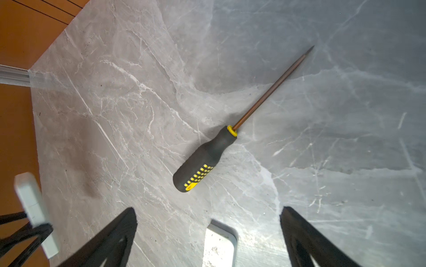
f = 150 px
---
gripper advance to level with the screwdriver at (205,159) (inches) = 2.6
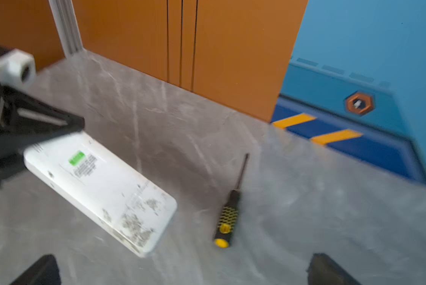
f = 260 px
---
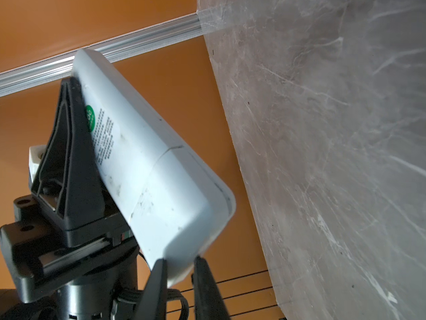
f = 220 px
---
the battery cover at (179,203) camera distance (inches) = 3.5
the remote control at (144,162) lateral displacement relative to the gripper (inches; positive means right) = -0.6
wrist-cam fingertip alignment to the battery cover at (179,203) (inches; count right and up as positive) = [+0.0, +1.0]
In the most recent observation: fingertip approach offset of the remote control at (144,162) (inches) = 1.0
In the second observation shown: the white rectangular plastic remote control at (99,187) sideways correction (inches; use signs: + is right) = -2.8
